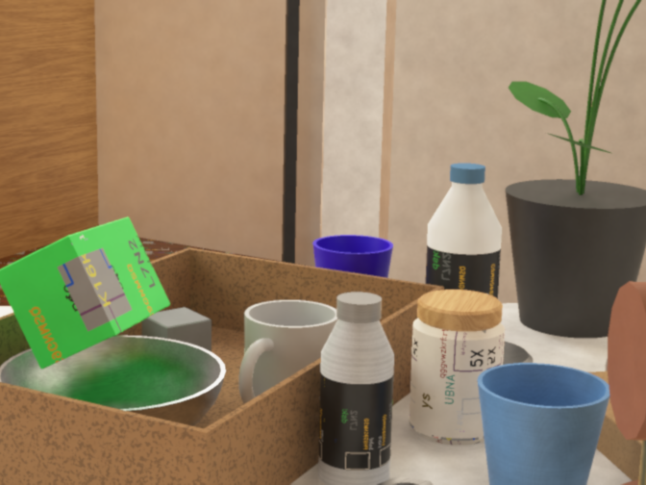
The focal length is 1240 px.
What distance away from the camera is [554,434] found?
783 mm

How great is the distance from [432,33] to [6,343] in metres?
1.977

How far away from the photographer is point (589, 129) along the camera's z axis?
1176 millimetres

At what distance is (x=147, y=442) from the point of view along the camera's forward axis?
2.484 feet

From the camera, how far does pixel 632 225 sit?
45.14 inches

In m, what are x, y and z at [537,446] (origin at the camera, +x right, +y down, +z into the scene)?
(0.136, 0.129, 0.788)

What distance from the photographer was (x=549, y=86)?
2845 millimetres

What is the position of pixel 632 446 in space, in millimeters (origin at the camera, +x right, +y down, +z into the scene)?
(214, 141, 863)

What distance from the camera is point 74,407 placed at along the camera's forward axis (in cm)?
77.9

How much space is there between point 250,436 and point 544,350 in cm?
43.5

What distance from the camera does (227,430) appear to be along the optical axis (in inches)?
29.83

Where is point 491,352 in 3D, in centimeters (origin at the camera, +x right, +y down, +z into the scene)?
(12.3, 8.0, 90.5)

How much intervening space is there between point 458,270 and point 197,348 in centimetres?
24.4

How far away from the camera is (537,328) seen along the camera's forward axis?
3.926 feet

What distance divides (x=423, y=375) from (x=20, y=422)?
293 mm

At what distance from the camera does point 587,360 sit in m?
1.118

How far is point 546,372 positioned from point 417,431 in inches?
4.79

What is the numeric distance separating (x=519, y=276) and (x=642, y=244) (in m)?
0.118
